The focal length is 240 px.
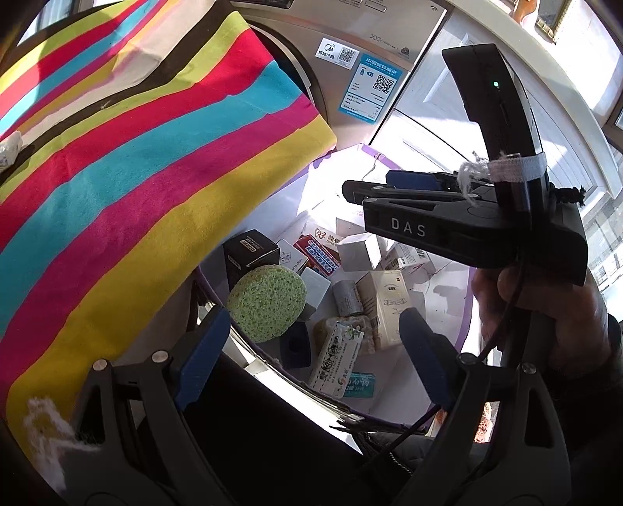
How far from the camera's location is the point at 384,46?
24.0 cm

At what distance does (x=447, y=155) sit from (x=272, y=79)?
342 millimetres

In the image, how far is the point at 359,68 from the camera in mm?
281

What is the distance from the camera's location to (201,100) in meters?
0.209

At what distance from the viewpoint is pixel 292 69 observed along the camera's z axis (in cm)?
28.7

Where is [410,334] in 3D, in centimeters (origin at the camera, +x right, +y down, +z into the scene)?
(4.1, 3.8, 9.2)

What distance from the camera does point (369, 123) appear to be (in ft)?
1.143

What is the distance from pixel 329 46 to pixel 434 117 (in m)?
0.224

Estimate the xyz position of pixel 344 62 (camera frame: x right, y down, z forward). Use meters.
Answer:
(0.045, -0.272, 0.280)

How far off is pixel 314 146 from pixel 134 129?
0.188 metres

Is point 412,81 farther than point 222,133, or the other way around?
point 412,81

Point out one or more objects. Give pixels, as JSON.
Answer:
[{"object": "purple-rimmed white box", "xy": [466, 311]}, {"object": "grey carton", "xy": [352, 253]}, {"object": "black carton", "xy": [249, 249]}, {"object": "round green sponge", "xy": [267, 302]}]

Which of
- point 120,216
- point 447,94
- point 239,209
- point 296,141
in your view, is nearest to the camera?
point 120,216

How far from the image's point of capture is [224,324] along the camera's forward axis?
0.333 feet

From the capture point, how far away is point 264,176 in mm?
190

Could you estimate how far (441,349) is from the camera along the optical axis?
74 mm

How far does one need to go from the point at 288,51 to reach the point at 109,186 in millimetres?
308

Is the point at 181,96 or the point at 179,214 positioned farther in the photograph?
the point at 181,96
